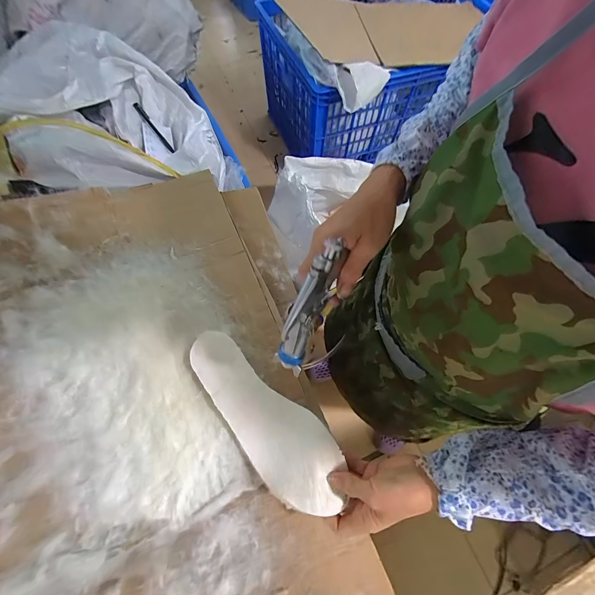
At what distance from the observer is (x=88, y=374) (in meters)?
0.401

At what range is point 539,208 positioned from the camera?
17.8 centimetres

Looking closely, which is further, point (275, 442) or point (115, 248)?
point (115, 248)

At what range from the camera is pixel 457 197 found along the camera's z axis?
21.3 cm

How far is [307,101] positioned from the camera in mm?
1185

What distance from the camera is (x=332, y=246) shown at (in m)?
0.233

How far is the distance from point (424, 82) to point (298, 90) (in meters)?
0.521

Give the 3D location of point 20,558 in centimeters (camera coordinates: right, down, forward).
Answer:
(-29.5, 27.8, 30.3)

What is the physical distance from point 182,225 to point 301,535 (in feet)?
1.752

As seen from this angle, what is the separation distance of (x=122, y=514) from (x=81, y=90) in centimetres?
81.3

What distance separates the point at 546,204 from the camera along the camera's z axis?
0.175 metres

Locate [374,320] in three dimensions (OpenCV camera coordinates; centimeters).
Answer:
(13.5, 4.0, 50.2)

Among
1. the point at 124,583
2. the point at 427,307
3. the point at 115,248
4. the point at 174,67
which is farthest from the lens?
the point at 174,67

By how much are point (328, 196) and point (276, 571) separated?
1.223 metres

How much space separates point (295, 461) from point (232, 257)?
322 millimetres

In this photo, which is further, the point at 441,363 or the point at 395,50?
the point at 395,50

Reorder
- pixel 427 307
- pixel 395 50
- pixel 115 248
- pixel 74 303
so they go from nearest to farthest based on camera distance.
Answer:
pixel 427 307, pixel 74 303, pixel 115 248, pixel 395 50

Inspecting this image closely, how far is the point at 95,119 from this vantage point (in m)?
0.652

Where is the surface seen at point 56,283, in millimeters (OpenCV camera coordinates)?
(-388, -23, 457)

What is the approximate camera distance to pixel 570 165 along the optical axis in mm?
162

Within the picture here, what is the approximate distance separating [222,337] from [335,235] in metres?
0.237

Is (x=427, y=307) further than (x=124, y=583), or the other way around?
(x=124, y=583)

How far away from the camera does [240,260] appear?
1.591ft
